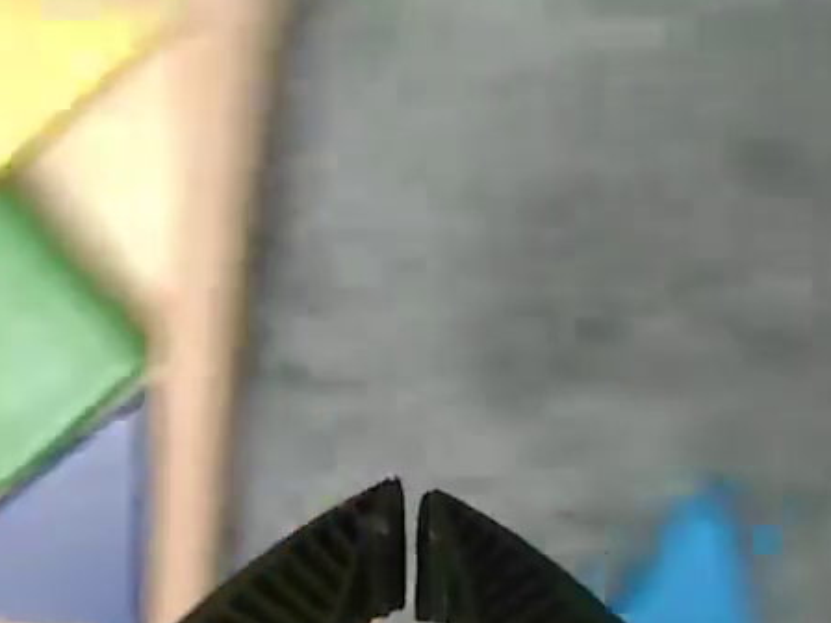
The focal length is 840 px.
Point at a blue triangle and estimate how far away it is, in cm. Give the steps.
Position in the image: (689, 603)
Endpoints: (618, 597), (746, 573)
Apparent size = √((746 − 618)² + (597 − 573)²) = 130 px
Actual size ≈ 2.4 cm
Depth = focal length × actual size / apparent size = 840 × 2.4 / 130 = 15.5 cm
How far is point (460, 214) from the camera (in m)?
0.137
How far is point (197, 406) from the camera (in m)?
0.147
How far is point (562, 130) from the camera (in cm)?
13.1
